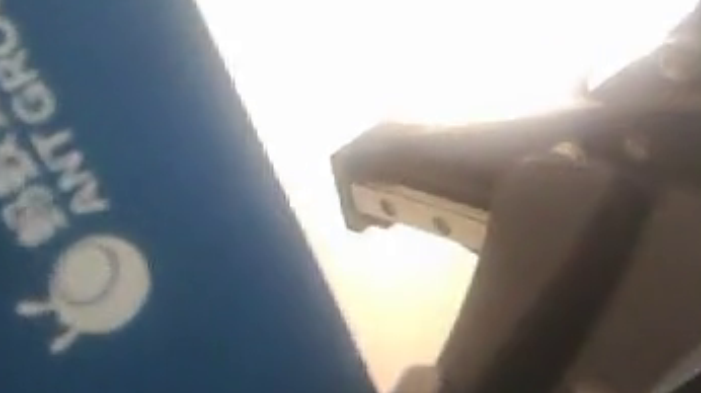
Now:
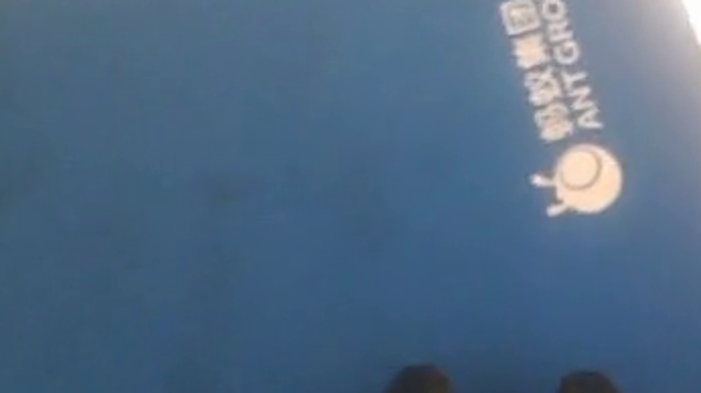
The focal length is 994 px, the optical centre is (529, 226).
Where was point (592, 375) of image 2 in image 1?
moved
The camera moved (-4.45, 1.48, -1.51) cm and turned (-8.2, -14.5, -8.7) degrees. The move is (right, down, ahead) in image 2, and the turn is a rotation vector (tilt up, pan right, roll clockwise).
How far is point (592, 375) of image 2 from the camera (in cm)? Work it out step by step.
In image 1: it moved, so can't triangulate
Depth: about 11.7 cm
